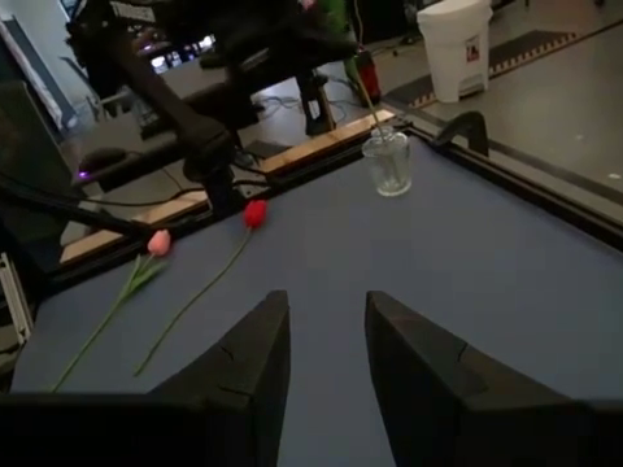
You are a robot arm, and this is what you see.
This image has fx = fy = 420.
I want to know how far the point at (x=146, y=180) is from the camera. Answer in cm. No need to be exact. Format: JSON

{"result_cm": 108}

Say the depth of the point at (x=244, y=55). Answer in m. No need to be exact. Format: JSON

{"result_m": 0.43}

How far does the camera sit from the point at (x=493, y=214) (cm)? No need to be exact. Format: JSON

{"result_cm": 56}

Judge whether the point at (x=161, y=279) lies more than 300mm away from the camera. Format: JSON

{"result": true}

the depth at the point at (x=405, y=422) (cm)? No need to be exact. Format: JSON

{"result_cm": 8}

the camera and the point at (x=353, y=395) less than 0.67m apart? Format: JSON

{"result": true}

